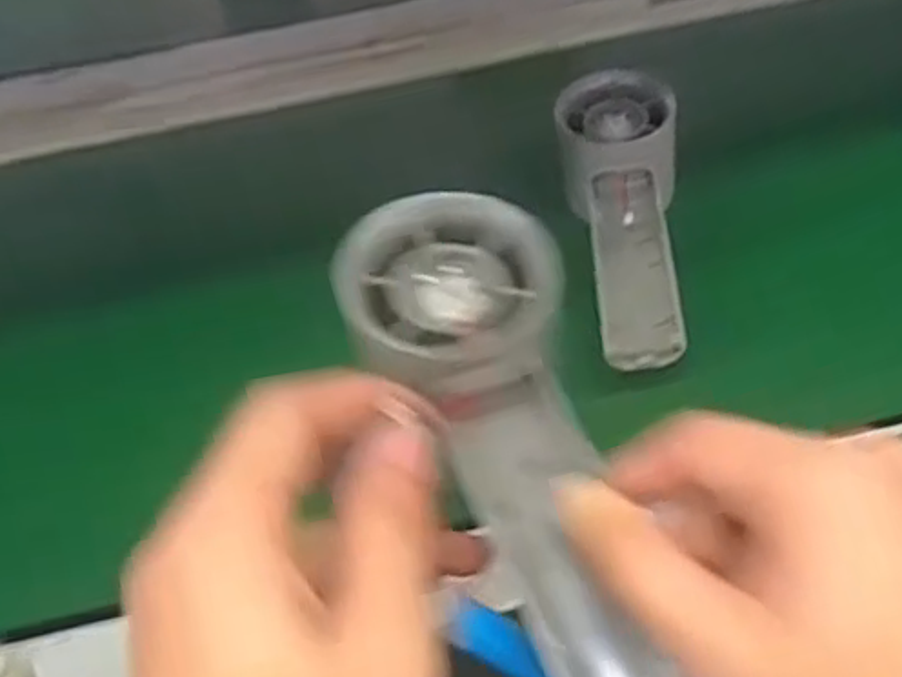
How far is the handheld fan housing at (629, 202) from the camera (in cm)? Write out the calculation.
Edges: (614, 68), (627, 372)
True span ≈ 14.0 cm
Apparent span = √((627 − 614)² + (372 − 68)²) = 304 px
Focal length ≈ 1010 px
Distance = focal length × true span ÷ apparent span = 1010 × 14.0 ÷ 304 = 46.5 cm
